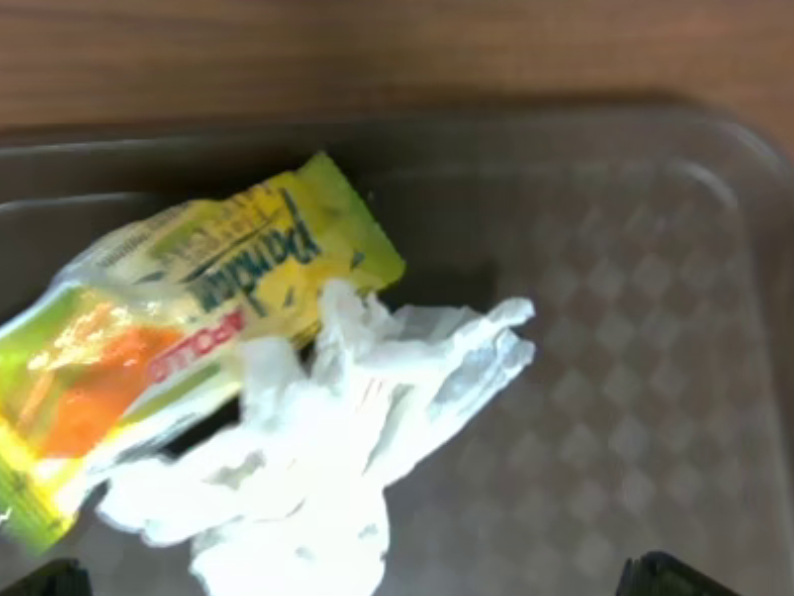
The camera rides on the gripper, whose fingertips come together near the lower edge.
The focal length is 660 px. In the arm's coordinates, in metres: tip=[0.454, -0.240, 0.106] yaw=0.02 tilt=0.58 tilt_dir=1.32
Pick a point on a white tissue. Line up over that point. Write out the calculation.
White tissue: pixel (271, 495)
Where the gripper would land: (294, 510)
Offset right in the image ≈ -0.007 m
Offset up in the image ≈ 0.004 m
Image right, in the arm's axes = (cos(yaw), sin(yaw)) = (cos(0.02), sin(0.02)) = (1.000, 0.020)
Image up, in the arm's axes = (-sin(yaw), cos(yaw)) = (-0.020, 1.000)
Move = offset right × image right + offset up × image up = -0.007 × (1.000, 0.020) + 0.004 × (-0.020, 1.000) = (-0.007, 0.004) m
New position = tip + move = (0.454, -0.240) + (-0.007, 0.004) = (0.447, -0.236) m
Length of the move = √((-0.007)² + 0.004²) = 0.008 m
Lined up already (within 0.02 m)? 0.008 < 0.02, so yes
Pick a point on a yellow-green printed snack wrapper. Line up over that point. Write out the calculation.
Yellow-green printed snack wrapper: pixel (110, 368)
Where the gripper would land: (294, 510)
Offset right in the image ≈ -0.052 m
Offset up in the image ≈ 0.040 m
Image right, in the arm's axes = (cos(yaw), sin(yaw)) = (cos(0.02), sin(0.02)) = (1.000, 0.020)
Image up, in the arm's axes = (-sin(yaw), cos(yaw)) = (-0.020, 1.000)
Move = offset right × image right + offset up × image up = -0.052 × (1.000, 0.020) + 0.040 × (-0.020, 1.000) = (-0.053, 0.039) m
New position = tip + move = (0.454, -0.240) + (-0.053, 0.039) = (0.401, -0.201) m
Length of the move = √((-0.053)² + 0.039²) = 0.066 m
Lined up already (within 0.02 m)? 0.066 ≥ 0.02, so no
